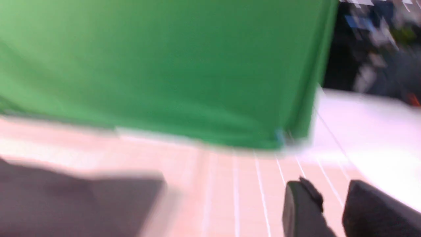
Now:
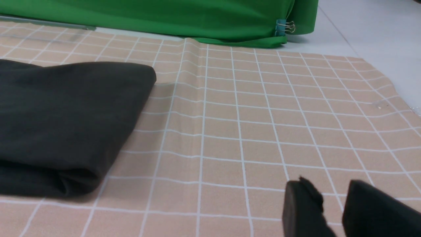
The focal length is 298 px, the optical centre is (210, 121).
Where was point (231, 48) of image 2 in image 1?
[233, 151]
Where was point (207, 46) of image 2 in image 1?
[212, 149]
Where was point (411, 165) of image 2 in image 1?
out of view
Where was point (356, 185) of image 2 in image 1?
on the gripper
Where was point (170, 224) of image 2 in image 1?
out of view
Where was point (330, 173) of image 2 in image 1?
out of view
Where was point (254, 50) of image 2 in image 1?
[255, 153]
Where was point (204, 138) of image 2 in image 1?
out of view
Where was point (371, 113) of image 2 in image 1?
hidden
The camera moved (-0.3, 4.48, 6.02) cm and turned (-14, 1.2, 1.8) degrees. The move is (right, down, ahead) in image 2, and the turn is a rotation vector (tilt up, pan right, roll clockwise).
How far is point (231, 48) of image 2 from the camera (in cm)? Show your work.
Same point in image 1: (233, 151)
Lens distortion: small
With the camera's turn undone = (233, 151) rotated by (14, -1.2, -1.8) degrees = (227, 77)
Disparity in y = 77 − 48 = 29 px
Pixels from centre = 77 − 121 = -44 px
Depth = (focal length × move down − pixels from centre × move ahead) ÷ disparity = (298 × 4.48 − (-44) × 6.02) ÷ 29 = (1335.04 − (-264.88)) ÷ 29 = 1599.92 ÷ 29 = 55.2 cm
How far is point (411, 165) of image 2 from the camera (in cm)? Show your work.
Same point in image 1: out of view, so can't triangulate
Depth ≈ 33.7 cm
